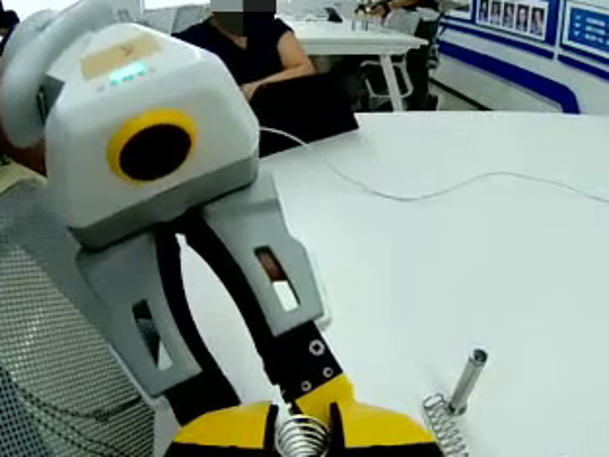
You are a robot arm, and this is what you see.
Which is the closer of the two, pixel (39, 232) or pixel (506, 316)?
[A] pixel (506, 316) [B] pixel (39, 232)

B

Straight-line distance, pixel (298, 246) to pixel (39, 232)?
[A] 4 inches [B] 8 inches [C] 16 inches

B

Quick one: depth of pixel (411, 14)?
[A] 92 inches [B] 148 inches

A

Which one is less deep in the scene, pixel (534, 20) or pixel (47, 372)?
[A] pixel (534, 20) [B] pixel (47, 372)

B

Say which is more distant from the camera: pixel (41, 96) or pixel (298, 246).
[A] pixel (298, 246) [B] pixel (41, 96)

A

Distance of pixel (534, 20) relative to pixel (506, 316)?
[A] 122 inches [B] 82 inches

A

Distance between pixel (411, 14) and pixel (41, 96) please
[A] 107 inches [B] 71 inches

A

